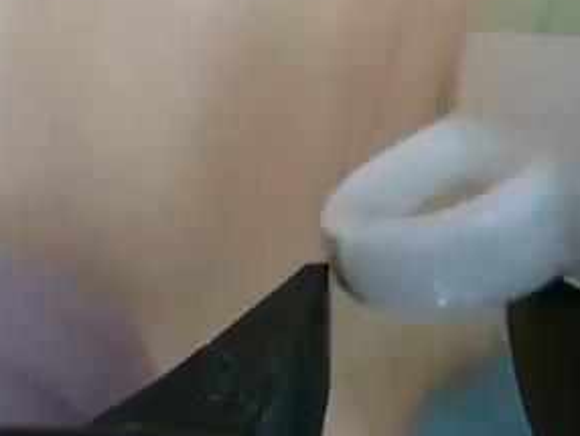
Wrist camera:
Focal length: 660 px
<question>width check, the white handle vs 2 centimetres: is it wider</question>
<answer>yes</answer>
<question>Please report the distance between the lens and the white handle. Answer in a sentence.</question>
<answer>From the lens, the white handle is about 8.4 centimetres away.</answer>
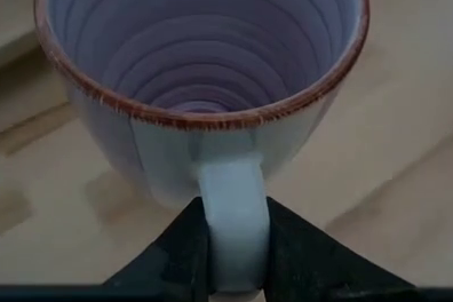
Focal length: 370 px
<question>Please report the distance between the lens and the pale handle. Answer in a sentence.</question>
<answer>From the lens, the pale handle is about 9.3 centimetres away.</answer>
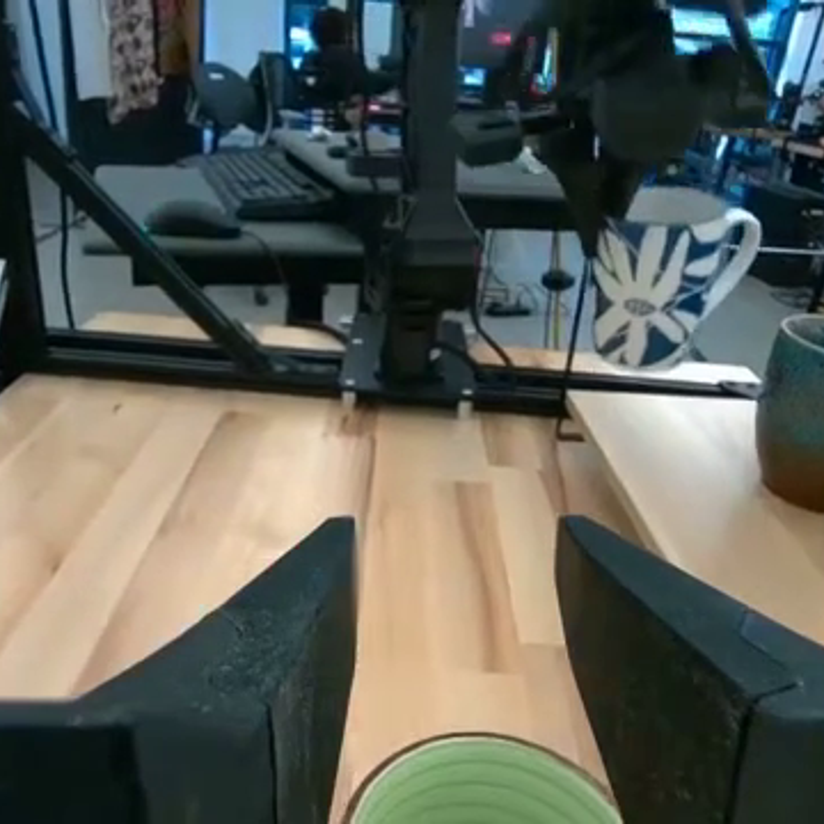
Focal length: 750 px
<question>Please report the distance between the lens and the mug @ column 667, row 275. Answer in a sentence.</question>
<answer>From the lens, the mug @ column 667, row 275 is about 47.6 centimetres away.</answer>
